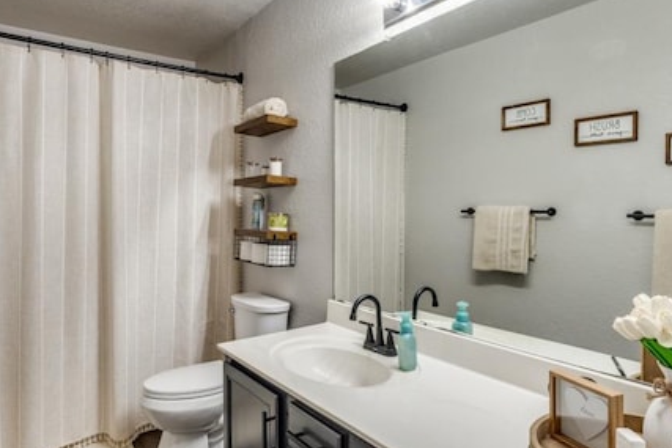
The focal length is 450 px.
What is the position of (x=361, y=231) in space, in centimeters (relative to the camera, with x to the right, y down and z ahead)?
(10, 4, 190)

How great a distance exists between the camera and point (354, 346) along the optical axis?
169 cm

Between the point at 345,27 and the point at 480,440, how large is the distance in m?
1.65

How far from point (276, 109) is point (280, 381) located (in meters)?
1.37

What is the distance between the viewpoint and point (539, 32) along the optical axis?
1.32m

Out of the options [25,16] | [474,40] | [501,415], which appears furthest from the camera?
[25,16]

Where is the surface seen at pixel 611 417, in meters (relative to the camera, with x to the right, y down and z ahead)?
(0.50, 0.36, 0.86)

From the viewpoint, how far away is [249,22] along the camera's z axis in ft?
8.77

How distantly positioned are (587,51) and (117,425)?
2558 mm

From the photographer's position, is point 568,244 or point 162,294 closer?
point 568,244

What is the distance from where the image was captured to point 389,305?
1.77 meters

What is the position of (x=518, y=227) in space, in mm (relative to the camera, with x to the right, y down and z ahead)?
(522, 12, 1368)

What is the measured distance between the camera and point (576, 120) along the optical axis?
1.23 metres

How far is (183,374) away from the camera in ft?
6.98

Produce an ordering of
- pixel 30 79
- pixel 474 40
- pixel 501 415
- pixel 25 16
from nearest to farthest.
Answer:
pixel 501 415 → pixel 474 40 → pixel 30 79 → pixel 25 16

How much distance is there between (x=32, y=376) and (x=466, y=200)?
2.15 m

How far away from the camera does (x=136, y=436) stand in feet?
7.80

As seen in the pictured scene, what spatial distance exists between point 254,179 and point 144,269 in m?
0.78

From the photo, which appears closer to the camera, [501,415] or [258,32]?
[501,415]

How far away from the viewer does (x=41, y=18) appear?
8.36 ft

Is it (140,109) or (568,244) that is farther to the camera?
(140,109)

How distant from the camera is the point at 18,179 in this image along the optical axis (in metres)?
2.08

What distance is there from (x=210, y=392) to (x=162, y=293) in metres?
0.71
